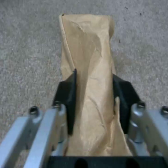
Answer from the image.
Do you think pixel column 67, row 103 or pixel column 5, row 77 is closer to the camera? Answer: pixel column 67, row 103
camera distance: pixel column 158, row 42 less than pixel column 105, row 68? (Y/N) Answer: N
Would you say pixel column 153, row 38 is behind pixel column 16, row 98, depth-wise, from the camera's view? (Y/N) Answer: Y
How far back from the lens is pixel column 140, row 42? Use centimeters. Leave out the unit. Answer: 21.8
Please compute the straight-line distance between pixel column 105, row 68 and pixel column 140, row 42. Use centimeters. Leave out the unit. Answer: 15.0
